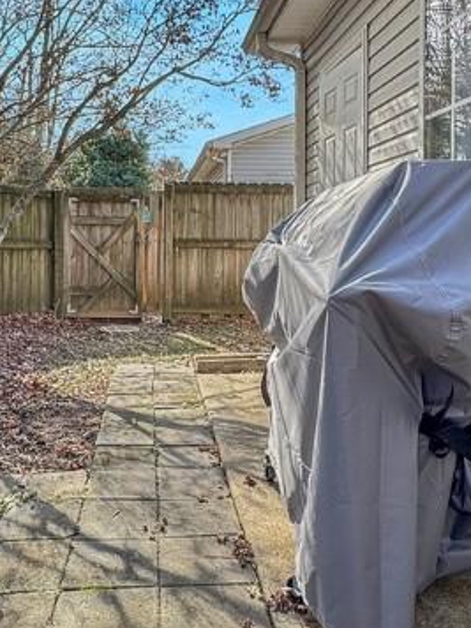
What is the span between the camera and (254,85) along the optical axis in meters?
10.0

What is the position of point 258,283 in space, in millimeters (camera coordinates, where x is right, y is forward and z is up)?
(88, 2924, 127)

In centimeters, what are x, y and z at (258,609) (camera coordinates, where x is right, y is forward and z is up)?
(7, 226, -102)

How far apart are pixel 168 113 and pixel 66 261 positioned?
119 inches

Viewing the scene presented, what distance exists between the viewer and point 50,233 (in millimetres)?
10017

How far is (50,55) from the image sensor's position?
8.89 meters

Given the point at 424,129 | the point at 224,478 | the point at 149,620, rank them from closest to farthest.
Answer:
the point at 149,620
the point at 224,478
the point at 424,129

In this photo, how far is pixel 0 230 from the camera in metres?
8.33

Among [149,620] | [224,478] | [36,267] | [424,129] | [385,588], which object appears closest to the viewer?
[385,588]

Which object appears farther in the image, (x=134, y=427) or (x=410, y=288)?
(x=134, y=427)

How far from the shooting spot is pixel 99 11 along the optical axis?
8.97 meters

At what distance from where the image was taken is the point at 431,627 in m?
2.16

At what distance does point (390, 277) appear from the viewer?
1.76 meters

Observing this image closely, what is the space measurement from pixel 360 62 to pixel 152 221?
17.8ft

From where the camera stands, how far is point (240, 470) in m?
3.67

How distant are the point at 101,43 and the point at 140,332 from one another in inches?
157

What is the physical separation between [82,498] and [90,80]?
24.9ft

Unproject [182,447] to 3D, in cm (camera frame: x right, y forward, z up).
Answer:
(-34, 411, -84)

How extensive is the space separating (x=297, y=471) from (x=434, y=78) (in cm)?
286

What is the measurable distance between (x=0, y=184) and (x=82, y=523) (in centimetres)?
748

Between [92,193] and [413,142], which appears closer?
[413,142]

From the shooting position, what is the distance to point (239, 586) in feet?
7.93
